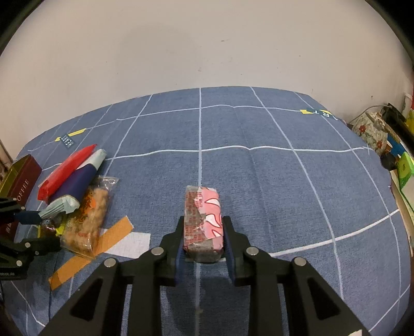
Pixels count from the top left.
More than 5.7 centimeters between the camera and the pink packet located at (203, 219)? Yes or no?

yes

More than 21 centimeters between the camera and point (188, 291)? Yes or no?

no

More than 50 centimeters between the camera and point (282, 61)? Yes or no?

no

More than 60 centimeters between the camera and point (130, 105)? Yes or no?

no

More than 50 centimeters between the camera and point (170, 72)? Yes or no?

no

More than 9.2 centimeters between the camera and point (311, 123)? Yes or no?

yes

